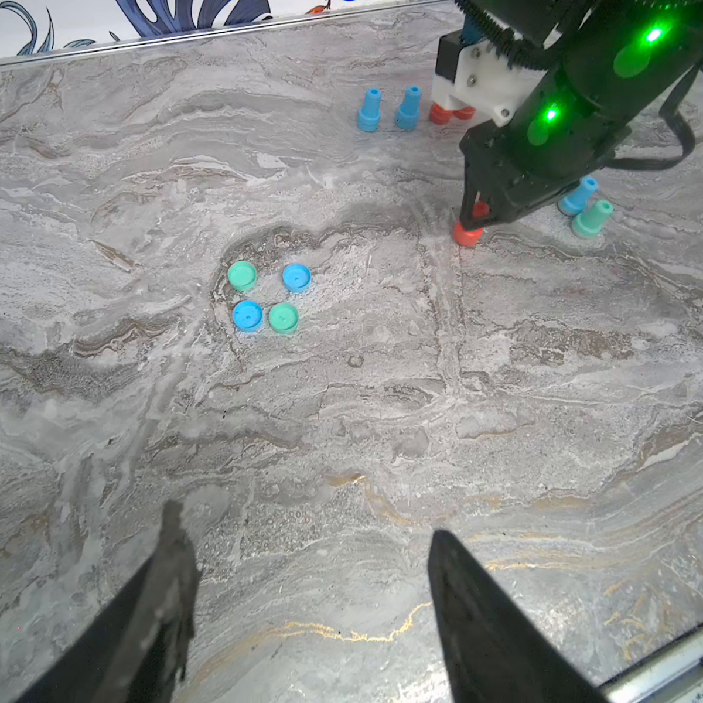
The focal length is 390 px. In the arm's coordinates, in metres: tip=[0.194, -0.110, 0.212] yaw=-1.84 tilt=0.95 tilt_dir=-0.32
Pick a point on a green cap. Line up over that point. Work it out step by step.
Green cap: at (283, 313)
Spot straight below the gripper: (289, 551)
Gap right in the image ≈ -0.011 m
Gap up in the image ≈ 0.175 m
Image right, in the arm's axes = (cos(yaw), sin(yaw)) = (cos(-1.84), sin(-1.84)) = (-0.266, -0.964)
Image up, in the arm's axes = (-sin(yaw), cos(yaw)) = (0.964, -0.266)
Move = gap right × image right + gap up × image up = -0.011 × (-0.266, -0.964) + 0.175 × (0.964, -0.266) = (0.172, -0.036) m
Target = tip + move = (0.194, -0.110) + (0.172, -0.036) = (0.366, -0.146) m
Length of the move = √(0.172² + (-0.036)²) = 0.176 m
Lined up already (within 0.02 m)? 0.176 ≥ 0.02, so no
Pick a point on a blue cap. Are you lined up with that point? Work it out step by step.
Blue cap: at (294, 274)
Spot straight below the gripper: (289, 551)
Gap right in the image ≈ -0.001 m
Gap up in the image ≈ 0.215 m
Image right, in the arm's axes = (cos(yaw), sin(yaw)) = (cos(-1.84), sin(-1.84)) = (-0.266, -0.964)
Image up, in the arm's axes = (-sin(yaw), cos(yaw)) = (0.964, -0.266)
Move = gap right × image right + gap up × image up = -0.001 × (-0.266, -0.964) + 0.215 × (0.964, -0.266) = (0.208, -0.056) m
Target = tip + move = (0.194, -0.110) + (0.208, -0.056) = (0.402, -0.166) m
Length of the move = √(0.208² + (-0.056)²) = 0.215 m
Lined up (within 0.02 m)? 0.215 ≥ 0.02, so no
